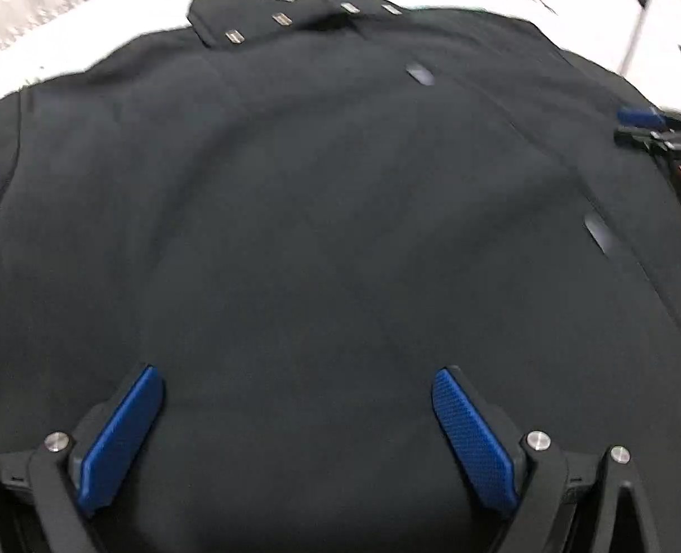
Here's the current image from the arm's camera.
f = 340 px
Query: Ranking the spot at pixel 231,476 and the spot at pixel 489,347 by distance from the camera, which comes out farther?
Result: spot at pixel 489,347
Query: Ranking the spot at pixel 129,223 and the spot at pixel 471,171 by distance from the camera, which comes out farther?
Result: spot at pixel 471,171
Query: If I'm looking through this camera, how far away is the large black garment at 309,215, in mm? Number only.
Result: 139
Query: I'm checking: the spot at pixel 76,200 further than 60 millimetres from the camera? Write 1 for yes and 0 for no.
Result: 1
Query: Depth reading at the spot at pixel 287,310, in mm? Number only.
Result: 122
